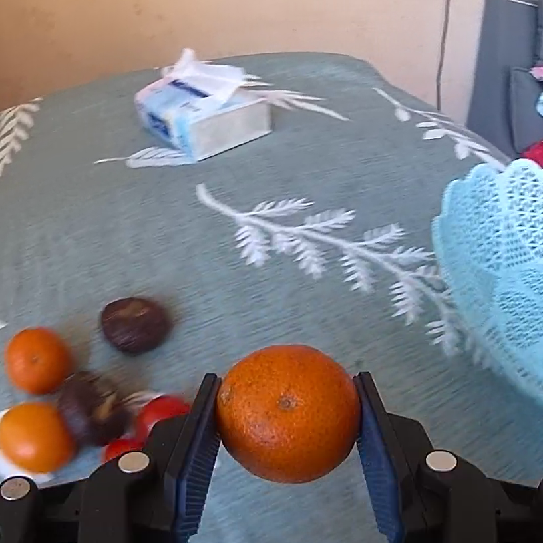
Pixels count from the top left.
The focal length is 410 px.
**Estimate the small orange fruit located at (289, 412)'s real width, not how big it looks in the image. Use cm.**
Roughly 4 cm.

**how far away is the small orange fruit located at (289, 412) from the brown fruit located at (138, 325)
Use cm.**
Roughly 15 cm.

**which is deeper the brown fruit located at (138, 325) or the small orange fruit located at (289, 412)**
The brown fruit.

